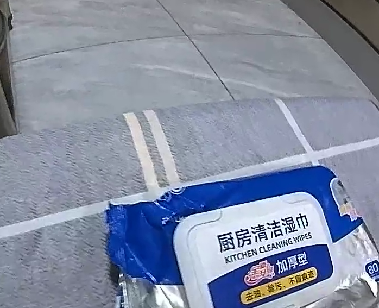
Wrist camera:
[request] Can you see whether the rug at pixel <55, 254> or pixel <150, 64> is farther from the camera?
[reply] Pixel <150, 64>.
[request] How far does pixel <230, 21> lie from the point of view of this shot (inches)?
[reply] 33.5 in.
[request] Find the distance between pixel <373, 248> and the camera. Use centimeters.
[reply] 18.8 cm.
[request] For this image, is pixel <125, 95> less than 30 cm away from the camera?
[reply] No.
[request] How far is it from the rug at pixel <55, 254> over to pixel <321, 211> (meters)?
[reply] 0.159 m.
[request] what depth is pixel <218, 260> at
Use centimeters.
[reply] 15.6 cm.
